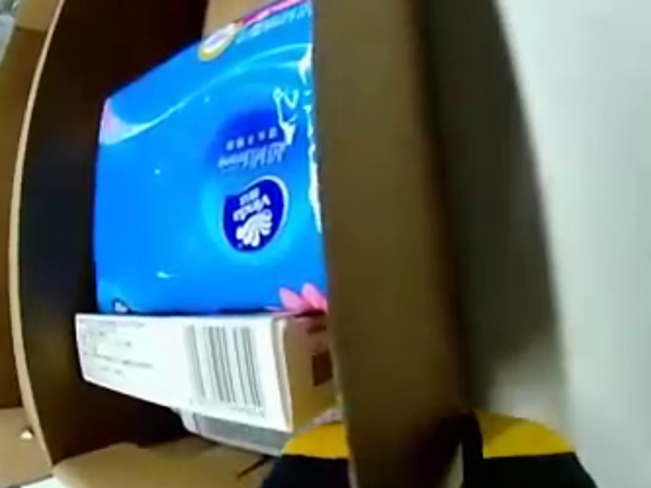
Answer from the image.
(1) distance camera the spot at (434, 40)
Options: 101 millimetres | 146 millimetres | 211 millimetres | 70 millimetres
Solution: 146 millimetres
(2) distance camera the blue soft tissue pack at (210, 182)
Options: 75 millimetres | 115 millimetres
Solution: 115 millimetres
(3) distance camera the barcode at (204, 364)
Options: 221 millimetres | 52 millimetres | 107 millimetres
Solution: 107 millimetres
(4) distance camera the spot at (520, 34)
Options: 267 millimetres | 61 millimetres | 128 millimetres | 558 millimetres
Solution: 128 millimetres
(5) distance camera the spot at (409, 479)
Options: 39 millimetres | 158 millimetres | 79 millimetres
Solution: 79 millimetres
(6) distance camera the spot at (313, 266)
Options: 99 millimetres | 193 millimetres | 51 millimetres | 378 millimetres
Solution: 99 millimetres
